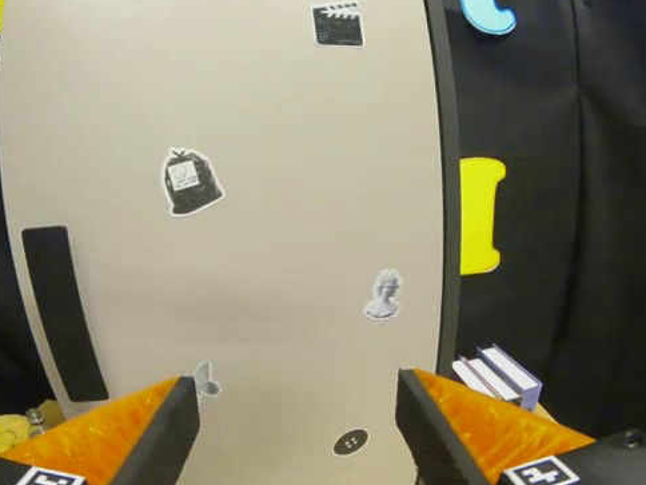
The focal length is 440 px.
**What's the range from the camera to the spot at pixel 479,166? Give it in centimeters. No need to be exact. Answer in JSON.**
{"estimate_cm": 89}

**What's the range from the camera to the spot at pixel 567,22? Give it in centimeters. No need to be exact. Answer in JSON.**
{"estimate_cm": 83}

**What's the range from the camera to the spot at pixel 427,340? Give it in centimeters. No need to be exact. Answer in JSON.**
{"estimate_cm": 40}

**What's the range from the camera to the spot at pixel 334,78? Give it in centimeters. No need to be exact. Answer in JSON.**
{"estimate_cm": 30}

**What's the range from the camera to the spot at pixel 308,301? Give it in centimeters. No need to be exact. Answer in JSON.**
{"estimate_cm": 33}

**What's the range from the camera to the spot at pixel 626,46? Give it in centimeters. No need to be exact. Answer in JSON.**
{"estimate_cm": 74}

